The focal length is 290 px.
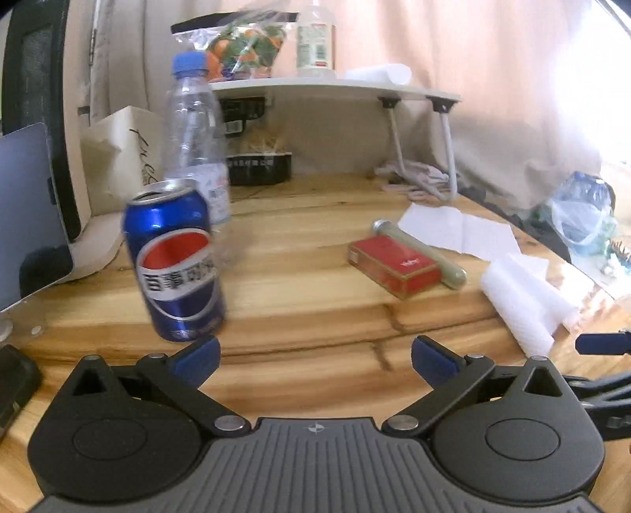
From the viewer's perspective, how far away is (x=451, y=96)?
1.235 feet

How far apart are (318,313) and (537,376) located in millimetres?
187

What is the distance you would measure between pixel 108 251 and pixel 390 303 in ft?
1.131

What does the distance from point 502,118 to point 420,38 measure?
0.332 metres

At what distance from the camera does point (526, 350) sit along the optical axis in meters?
0.186

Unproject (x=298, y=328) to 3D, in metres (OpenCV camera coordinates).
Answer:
(-0.013, 0.049, 0.229)

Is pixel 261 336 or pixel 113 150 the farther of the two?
pixel 113 150

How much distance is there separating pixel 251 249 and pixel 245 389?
203 millimetres

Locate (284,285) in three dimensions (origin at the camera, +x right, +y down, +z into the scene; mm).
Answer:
(-29, 19, 282)

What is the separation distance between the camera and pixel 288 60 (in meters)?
0.426

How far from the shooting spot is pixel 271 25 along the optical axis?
1.134 feet

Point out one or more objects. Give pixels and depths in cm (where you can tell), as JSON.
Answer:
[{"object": "laptop", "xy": [28, 209]}, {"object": "blue Pepsi can", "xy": [176, 261], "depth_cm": 17.0}, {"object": "pale tube", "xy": [426, 249], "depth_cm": 29.9}, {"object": "red box", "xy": [394, 266], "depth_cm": 26.8}, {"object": "clear water bottle", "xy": [195, 146]}, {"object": "wooden table", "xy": [300, 284], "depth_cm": 28.4}]

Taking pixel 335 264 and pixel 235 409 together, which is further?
pixel 335 264

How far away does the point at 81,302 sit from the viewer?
241mm

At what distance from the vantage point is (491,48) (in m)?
0.544

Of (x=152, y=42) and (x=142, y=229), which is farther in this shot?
(x=152, y=42)

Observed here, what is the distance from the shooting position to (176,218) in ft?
0.536

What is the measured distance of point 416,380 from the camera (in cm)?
18.1
